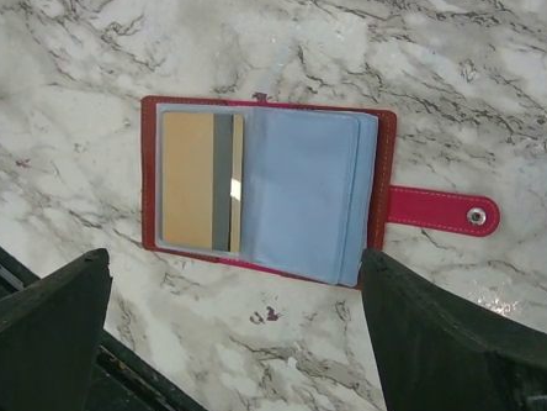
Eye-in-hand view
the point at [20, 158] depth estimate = 36 centimetres
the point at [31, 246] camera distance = 37 centimetres
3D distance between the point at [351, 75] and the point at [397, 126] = 4 centimetres
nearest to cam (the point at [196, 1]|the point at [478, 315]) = the point at [478, 315]
